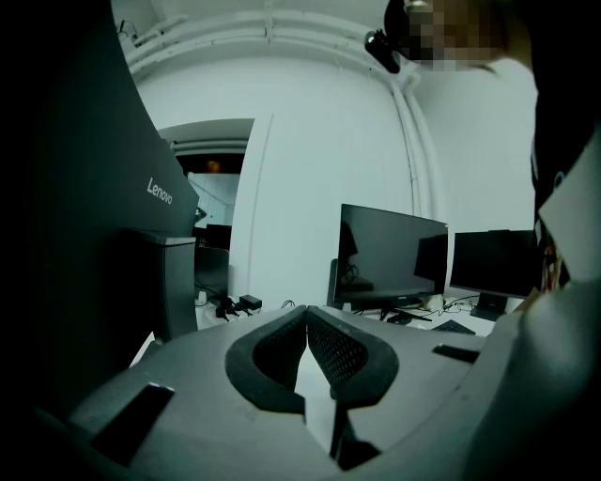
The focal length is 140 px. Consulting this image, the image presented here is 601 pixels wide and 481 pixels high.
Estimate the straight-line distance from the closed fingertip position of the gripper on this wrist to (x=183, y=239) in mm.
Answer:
240

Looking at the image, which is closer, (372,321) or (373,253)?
(372,321)

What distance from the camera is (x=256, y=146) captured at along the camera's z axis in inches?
25.91

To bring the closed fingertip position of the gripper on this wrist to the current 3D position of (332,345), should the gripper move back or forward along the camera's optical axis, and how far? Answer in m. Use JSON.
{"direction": "back", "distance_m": 0.036}

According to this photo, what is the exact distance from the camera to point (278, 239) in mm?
675

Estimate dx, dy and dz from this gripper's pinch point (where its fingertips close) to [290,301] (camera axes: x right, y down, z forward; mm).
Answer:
(-67, 236, 521)

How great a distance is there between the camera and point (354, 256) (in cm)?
49.6

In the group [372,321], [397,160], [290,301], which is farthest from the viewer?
[397,160]

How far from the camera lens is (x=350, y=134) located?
0.76 metres

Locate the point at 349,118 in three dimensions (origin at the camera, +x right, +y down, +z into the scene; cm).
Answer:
(31.5, -81.7, 76.4)

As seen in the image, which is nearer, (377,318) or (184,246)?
(184,246)

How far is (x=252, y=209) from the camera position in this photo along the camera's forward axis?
648 millimetres

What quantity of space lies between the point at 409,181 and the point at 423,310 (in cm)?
81.3

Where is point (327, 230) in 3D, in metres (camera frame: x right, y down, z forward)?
(0.122, -0.044, 0.709)

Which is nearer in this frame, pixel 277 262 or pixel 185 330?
pixel 185 330

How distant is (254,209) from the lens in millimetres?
661

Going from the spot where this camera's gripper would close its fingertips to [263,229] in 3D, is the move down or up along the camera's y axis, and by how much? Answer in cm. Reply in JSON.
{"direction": "up", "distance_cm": 10.0}

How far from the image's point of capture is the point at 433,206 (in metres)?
0.79

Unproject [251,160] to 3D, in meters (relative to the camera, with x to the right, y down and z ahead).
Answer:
(-0.267, -0.408, 0.652)

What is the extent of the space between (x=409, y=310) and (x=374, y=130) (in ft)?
3.76

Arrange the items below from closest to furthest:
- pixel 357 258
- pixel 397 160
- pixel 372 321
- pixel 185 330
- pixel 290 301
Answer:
pixel 372 321, pixel 185 330, pixel 357 258, pixel 290 301, pixel 397 160

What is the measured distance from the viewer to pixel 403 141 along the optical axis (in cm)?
82.0

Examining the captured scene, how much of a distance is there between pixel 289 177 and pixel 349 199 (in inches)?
13.43

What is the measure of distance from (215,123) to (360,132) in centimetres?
93.0

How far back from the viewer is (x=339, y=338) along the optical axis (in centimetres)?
6.9

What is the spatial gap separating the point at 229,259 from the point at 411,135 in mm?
1440

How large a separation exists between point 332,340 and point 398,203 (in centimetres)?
95.9
